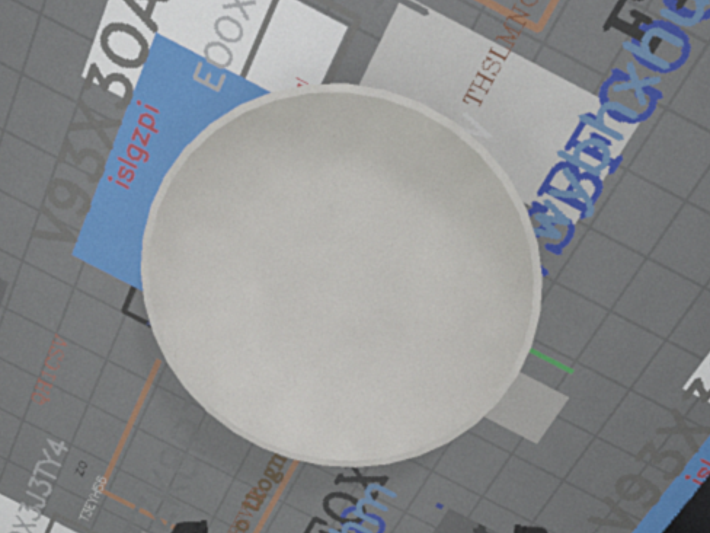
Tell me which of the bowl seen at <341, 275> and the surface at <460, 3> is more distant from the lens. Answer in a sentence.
When the bowl seen at <341, 275> and the surface at <460, 3> are compared by camera distance, the farther is the bowl seen at <341, 275>.
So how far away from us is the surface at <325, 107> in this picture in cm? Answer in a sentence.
Looking through the camera, the surface at <325, 107> is about 22.9 centimeters away.
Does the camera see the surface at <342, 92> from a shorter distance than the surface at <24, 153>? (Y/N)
Y
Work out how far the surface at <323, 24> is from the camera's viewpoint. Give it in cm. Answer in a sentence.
The surface at <323, 24> is at a depth of 24.0 centimeters.
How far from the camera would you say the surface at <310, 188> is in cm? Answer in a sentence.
From the viewpoint of this photo, the surface at <310, 188> is 25.7 centimeters away.
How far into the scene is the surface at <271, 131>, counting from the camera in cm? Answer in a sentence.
The distance between the lens and the surface at <271, 131> is 23.9 centimeters.
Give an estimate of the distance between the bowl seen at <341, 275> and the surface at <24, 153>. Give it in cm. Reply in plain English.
Straight-line distance, the bowl seen at <341, 275> to the surface at <24, 153>: 15.0 centimeters.
